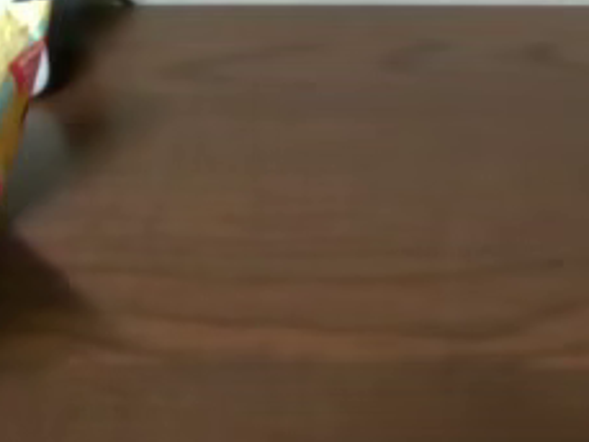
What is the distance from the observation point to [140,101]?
50.2cm

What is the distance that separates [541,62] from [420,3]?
0.397 ft

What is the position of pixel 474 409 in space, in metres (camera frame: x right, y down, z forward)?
(0.065, 0.067, 0.300)

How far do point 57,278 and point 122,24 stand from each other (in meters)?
0.270

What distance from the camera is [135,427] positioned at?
0.309 metres

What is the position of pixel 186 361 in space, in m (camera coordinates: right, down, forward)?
(-0.040, 0.052, 0.333)

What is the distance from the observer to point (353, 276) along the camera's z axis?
0.363 metres

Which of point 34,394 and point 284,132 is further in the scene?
point 284,132

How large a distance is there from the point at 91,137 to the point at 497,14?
289 mm

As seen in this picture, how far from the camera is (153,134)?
1.545 feet

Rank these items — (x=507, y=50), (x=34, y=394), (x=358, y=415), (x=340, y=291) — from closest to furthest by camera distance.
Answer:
(x=358, y=415) → (x=34, y=394) → (x=340, y=291) → (x=507, y=50)

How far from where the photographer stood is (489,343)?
0.324 m

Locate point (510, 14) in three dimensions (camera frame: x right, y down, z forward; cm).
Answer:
(15.3, -14.6, 56.7)

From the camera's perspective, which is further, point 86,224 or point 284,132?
point 284,132

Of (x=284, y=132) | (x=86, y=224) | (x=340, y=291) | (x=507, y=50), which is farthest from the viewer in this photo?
(x=507, y=50)

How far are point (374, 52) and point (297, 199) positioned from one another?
0.537 ft

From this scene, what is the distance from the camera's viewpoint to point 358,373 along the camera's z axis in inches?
12.54

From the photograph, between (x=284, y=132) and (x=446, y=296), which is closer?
(x=446, y=296)

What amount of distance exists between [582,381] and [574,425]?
0.021m

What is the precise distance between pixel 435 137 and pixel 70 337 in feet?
0.691

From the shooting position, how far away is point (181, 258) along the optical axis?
15.10 inches

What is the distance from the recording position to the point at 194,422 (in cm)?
30.8

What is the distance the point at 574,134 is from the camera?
43.8cm
